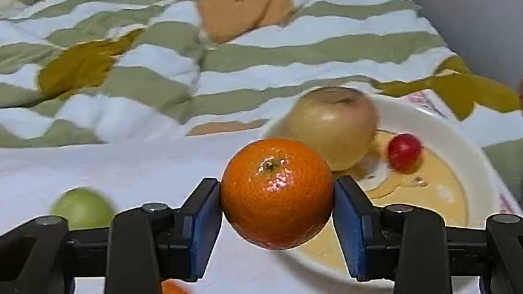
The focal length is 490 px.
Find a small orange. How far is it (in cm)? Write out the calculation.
Position in the image: (277, 185)
Edges: (276, 138), (276, 248)
Size in the image = 248 − 138 = 110 px
Real size ≈ 3.4 cm
Depth = focal length × real size ÷ size in the image = 490 × 3.4 ÷ 110 = 15.1 cm
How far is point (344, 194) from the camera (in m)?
0.133
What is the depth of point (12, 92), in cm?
73.0
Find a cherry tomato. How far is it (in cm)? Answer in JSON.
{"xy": [403, 149], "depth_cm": 40.0}
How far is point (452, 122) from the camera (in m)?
0.427
